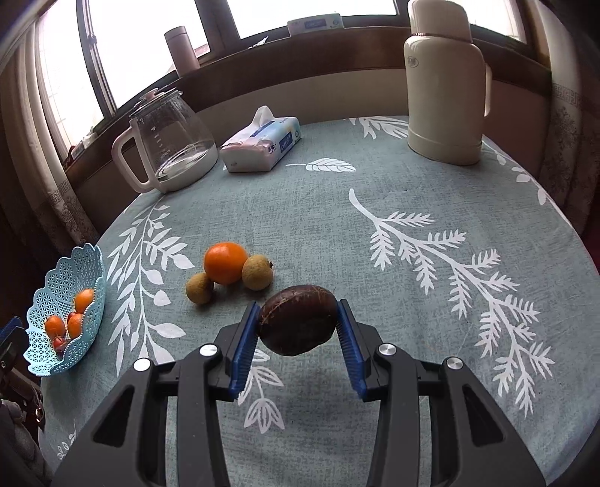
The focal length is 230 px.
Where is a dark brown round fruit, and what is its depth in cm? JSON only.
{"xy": [299, 318], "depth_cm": 9.8}
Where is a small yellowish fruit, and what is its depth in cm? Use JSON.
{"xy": [257, 272], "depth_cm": 18.0}
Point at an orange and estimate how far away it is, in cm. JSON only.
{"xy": [225, 257], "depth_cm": 18.7}
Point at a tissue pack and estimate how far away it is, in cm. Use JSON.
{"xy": [257, 147], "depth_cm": 31.4}
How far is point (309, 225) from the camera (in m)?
0.23
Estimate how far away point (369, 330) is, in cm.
8.6
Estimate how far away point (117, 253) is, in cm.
29.2
